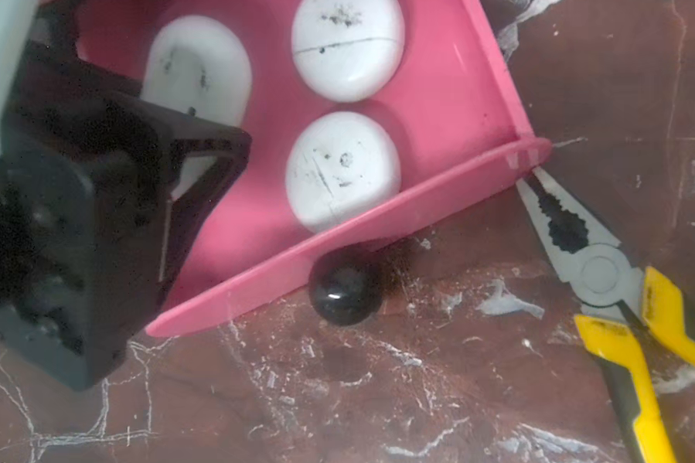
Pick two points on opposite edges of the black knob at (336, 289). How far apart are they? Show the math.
Physical span ≈ 2.8 cm
Edge pixels: (310, 296), (380, 278)
Span in pixels = √((380 - 310)² + (296 - 278)²) = 72 px
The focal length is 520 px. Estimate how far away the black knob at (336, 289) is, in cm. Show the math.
Distance = focal length · physical span / span in pixels = 520 · 2.8 / 72 = 20.2 cm
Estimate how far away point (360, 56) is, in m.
0.209
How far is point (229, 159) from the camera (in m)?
0.204
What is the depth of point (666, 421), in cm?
18.5
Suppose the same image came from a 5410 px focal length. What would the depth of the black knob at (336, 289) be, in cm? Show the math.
Distance = focal length · physical span / span in pixels = 5410 · 2.8 / 72 = 210.4 cm
